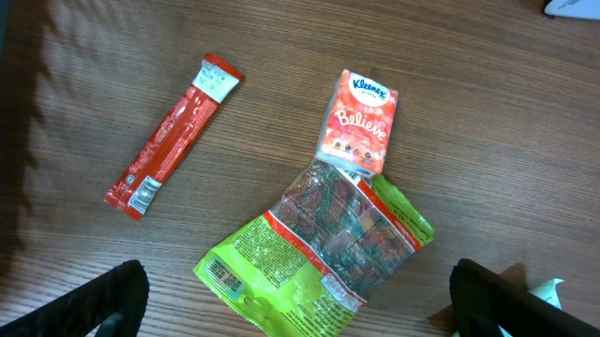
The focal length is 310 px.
Can you tell how far the point at (293, 153) is from the camera?
Answer:
approx. 271 millimeters
How far apart are the point at (362, 153) and the point at (211, 53) in real space, point to point?
Answer:
approx. 150 millimeters
For the log: distance between the point at (216, 157) and the point at (421, 120)?
Answer:
approx. 189 millimeters
Can you tell how far the point at (129, 121) is from the camera?
Answer:
approx. 252 millimeters
Please report the distance between the lens and the point at (421, 120).
Answer:
approx. 282 millimeters
What's the 3D distance the point at (129, 121) to the point at (102, 197)?
Answer:
approx. 69 millimeters
How far back from the lens is the point at (102, 197)?
Answer:
approx. 255 millimeters
